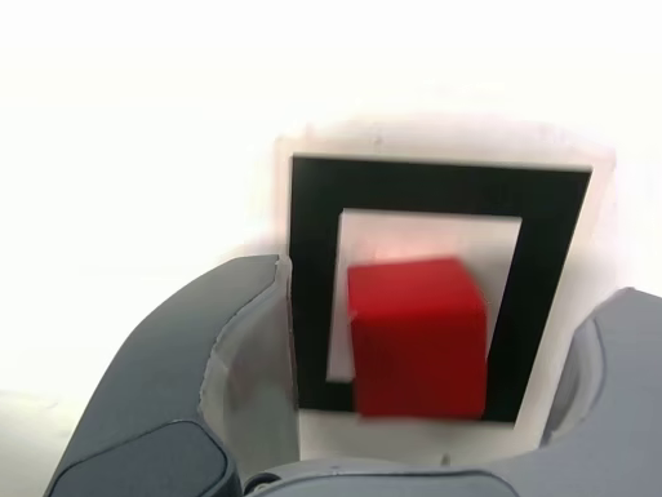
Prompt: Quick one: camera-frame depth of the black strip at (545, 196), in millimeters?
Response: 166 millimeters

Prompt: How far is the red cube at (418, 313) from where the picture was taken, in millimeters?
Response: 152 millimeters

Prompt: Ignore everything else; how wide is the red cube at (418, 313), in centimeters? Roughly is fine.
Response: 4 centimeters

